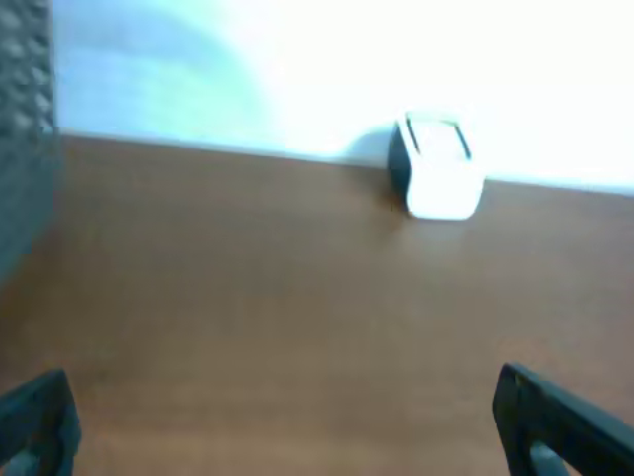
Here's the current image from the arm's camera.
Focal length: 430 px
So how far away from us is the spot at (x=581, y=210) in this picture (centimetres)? ~59.3 centimetres
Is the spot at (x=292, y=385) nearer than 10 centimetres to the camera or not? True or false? False
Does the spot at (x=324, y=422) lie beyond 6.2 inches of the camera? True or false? True
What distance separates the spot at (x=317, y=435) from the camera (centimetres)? ~26.8 centimetres
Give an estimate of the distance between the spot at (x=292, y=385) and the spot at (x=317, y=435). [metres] ~0.039 metres
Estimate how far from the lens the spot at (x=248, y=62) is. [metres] ~0.544 metres
